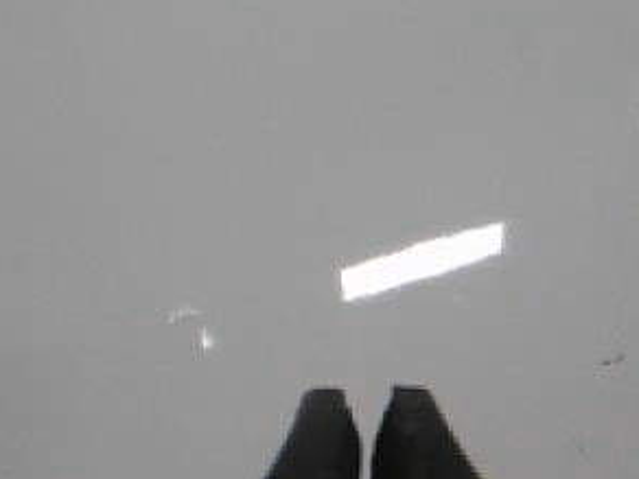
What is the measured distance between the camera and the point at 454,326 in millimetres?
251

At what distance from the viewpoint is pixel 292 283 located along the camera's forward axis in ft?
0.801

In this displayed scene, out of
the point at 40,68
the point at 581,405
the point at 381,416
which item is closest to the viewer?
the point at 381,416

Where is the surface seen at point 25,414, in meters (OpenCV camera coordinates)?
(-0.062, 0.036, 0.234)

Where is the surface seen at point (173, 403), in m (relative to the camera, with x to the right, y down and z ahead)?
(-0.031, 0.035, 0.240)

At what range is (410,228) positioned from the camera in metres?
0.250

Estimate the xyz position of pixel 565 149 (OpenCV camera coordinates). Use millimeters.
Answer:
(60, -22, 259)

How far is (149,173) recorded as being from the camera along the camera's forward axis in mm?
239

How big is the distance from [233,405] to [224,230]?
3.8 cm

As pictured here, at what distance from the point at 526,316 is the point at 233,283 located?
2.75 inches

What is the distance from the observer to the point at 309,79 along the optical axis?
24.6 centimetres

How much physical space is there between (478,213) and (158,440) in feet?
0.291

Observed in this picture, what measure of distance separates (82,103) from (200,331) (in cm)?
5.6

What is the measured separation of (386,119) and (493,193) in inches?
1.24

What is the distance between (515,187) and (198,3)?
8.6 centimetres

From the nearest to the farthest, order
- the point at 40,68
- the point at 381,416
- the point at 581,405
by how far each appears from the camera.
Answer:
the point at 381,416
the point at 40,68
the point at 581,405

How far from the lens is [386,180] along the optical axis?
0.816ft

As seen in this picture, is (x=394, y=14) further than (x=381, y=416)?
Yes

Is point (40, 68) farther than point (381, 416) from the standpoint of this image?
Yes

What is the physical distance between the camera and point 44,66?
23.5cm

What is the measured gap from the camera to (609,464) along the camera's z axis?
25.9 cm

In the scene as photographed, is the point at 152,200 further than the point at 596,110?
No

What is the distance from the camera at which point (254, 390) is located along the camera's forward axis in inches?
9.55
